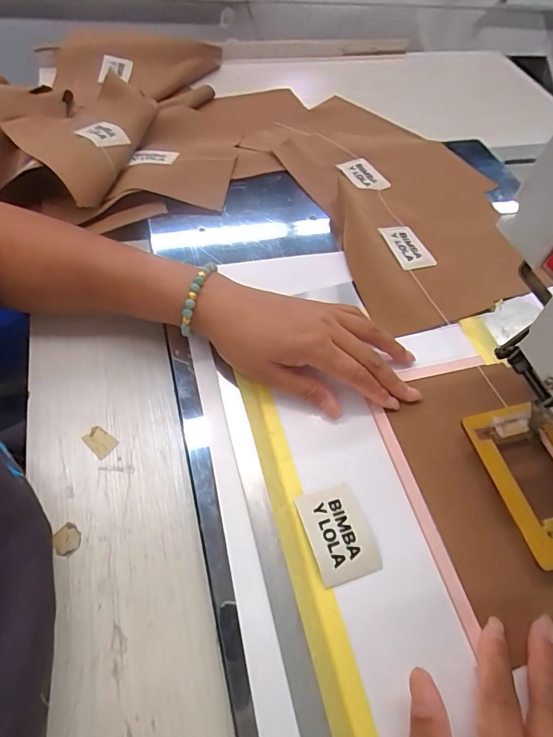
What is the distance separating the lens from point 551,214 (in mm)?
225

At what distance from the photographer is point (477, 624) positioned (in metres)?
0.249

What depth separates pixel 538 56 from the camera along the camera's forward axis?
3.702 feet

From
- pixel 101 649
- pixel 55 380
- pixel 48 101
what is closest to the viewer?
pixel 101 649

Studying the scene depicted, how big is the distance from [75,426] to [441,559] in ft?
0.918

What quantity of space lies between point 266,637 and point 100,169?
1.546 feet

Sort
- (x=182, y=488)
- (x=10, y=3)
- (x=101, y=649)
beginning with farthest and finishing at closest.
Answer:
(x=10, y=3) → (x=182, y=488) → (x=101, y=649)

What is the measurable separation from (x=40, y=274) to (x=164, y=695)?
300mm

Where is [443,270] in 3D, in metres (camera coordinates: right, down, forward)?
(0.168, -0.098, 0.409)

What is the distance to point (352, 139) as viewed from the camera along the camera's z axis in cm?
55.3

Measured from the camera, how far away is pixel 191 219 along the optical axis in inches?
16.76

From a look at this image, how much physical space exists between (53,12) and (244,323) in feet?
3.242

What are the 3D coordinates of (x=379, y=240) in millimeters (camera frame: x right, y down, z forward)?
(105, -131, 417)

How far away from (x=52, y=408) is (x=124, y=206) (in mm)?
225

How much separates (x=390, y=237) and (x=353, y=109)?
0.341 m

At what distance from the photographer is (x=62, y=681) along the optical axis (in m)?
0.237

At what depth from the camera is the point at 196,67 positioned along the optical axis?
0.610 m

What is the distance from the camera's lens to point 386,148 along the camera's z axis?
53.9 centimetres

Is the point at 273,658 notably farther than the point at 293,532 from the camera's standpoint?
No

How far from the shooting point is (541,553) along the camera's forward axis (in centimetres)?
25.7

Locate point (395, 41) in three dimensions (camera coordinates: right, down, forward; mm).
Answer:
(206, -568, 709)

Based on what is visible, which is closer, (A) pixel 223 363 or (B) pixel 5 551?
(B) pixel 5 551
